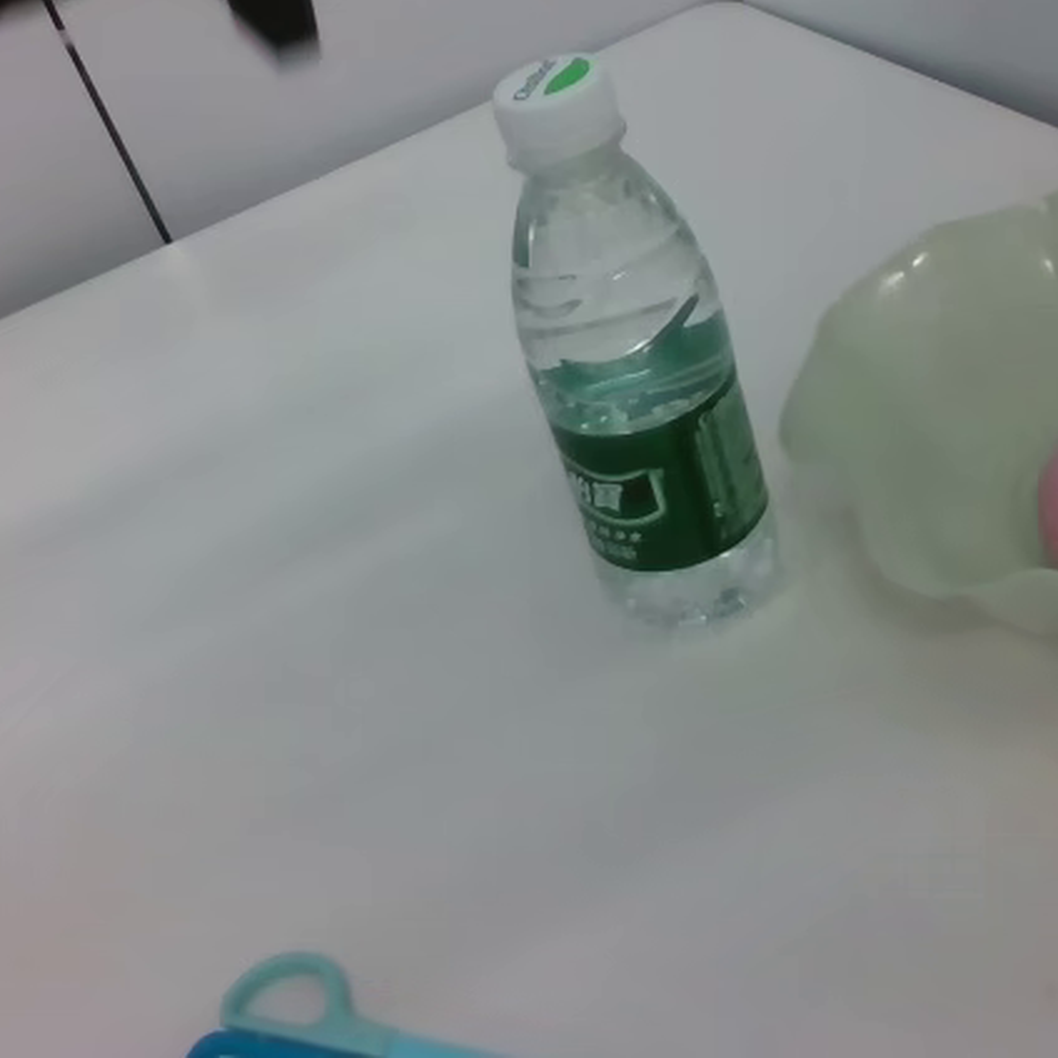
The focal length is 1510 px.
How far should the jaws open to grab the bottle at pixel (617, 298)? Report lengths in cm.

5.7 centimeters

how long is the thing, the bottle at pixel (617, 298)
Report lengths in cm.

17.7 centimeters

Exceeds 1.6 centimeters in width: the white cap at pixel (555, 108)?

yes

If I drew a straight line from the bottle at pixel (617, 298) to the white cap at pixel (555, 108), how long would it be? Report lengths in cm.

5.5 centimeters

